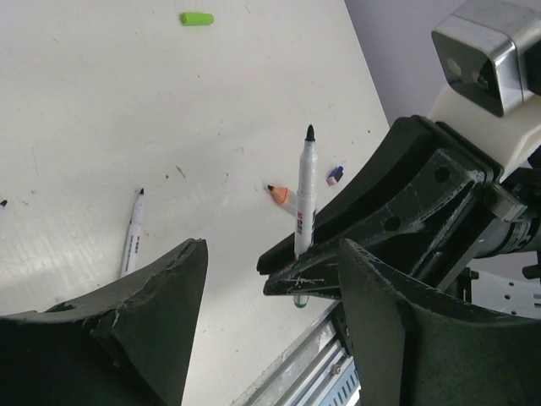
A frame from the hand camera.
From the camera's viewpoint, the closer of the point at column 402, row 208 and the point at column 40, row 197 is the point at column 402, row 208.
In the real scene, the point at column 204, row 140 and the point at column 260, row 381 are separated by 26.7cm, point to point.
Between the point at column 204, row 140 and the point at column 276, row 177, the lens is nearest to the point at column 204, row 140.
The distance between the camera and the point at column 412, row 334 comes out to 6.8cm.
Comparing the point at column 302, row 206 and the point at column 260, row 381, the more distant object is the point at column 260, row 381.
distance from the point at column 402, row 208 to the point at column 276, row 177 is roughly 27.1cm
